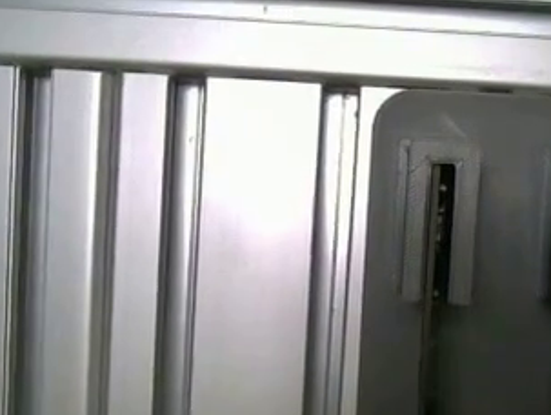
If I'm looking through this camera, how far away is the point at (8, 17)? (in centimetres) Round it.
20 cm.
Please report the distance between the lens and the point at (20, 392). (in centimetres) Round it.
20 cm.
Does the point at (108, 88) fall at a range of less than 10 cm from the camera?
No.
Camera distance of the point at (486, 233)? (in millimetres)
169 mm.
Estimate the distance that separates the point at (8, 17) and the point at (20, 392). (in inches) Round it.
4 in.
